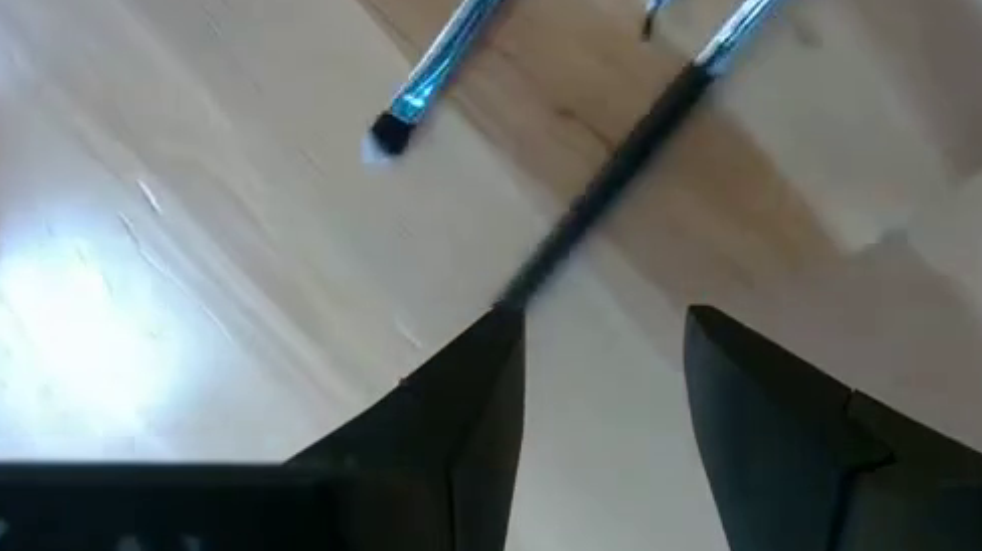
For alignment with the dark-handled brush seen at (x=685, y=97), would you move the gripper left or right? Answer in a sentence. To reach the dark-handled brush seen at (x=685, y=97), the hand has to go right.
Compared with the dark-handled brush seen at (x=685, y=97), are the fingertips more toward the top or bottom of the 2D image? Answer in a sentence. The fingertips are closer to the bottom edge than the dark-handled brush seen at (x=685, y=97).
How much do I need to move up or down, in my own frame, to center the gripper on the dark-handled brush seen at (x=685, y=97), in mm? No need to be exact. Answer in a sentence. The gripper-frame vertical offset from the gripper line to the dark-handled brush seen at (x=685, y=97) comes out to 35 millimetres up.
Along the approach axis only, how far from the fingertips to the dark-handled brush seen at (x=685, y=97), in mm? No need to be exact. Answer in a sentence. In the gripper's forward direction, the gap from the tips to the dark-handled brush seen at (x=685, y=97) measures 32 millimetres.
